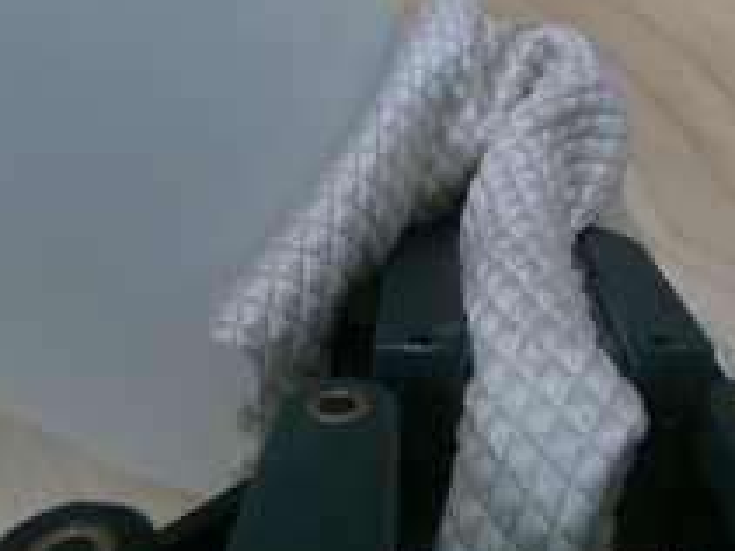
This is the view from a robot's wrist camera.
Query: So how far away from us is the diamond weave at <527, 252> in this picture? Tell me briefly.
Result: About 3.4 inches from the camera.
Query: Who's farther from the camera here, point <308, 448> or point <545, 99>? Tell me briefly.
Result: Looks like point <545, 99>.
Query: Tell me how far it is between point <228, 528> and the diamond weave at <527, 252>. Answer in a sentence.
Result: My estimate is 1.7 inches.
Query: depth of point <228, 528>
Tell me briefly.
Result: Somewhere near 2.8 inches.
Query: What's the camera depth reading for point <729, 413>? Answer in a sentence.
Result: Its depth is about 2.6 inches.
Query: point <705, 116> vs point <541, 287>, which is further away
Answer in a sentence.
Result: Point <705, 116> is the farther one.
